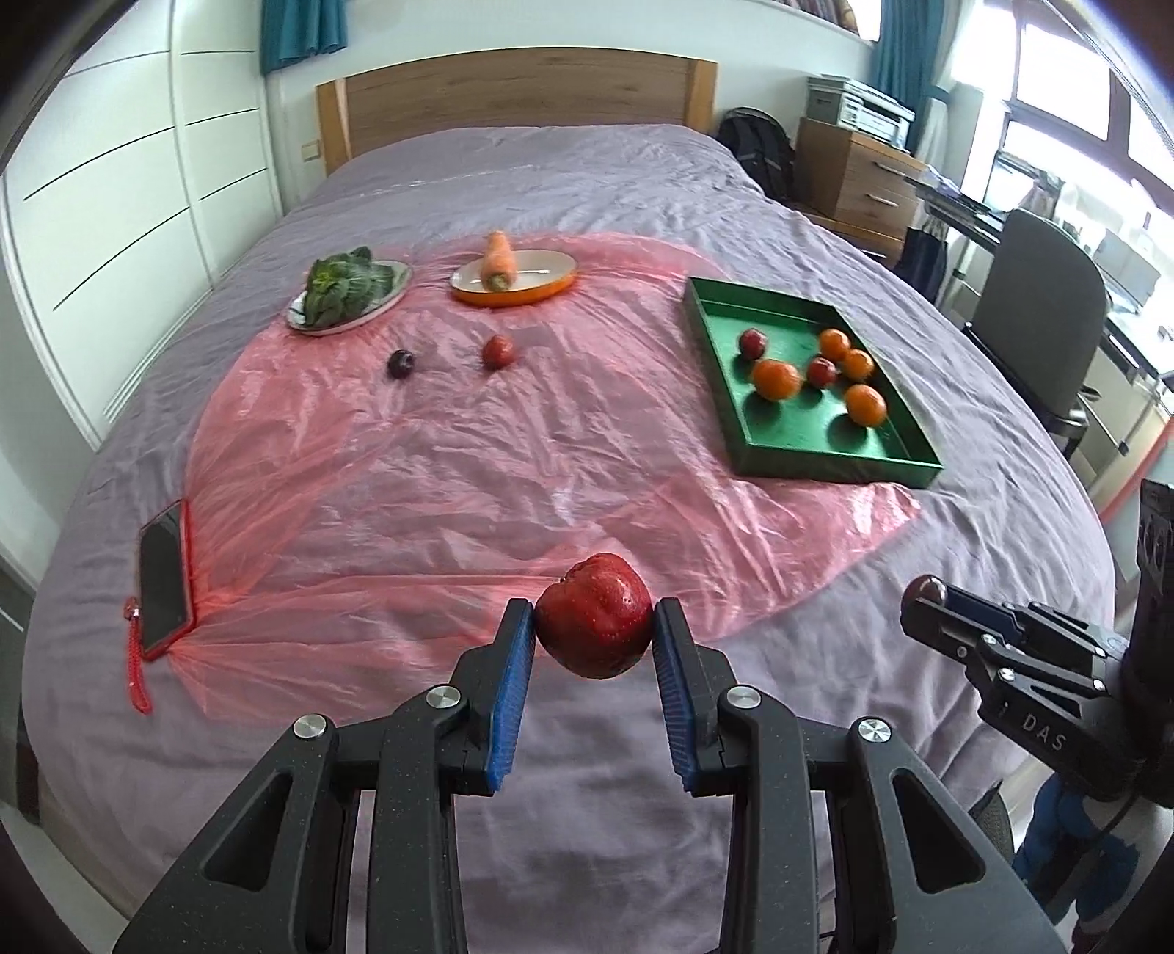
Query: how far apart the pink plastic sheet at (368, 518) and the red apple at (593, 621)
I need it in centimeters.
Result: Around 25.3 centimeters, point to point.
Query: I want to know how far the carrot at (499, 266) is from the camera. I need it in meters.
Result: Approximately 0.499 meters.
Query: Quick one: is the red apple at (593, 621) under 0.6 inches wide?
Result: No
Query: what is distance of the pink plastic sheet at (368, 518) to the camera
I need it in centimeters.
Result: About 30.2 centimeters from the camera.
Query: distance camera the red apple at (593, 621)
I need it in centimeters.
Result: Estimated at 10.8 centimeters.
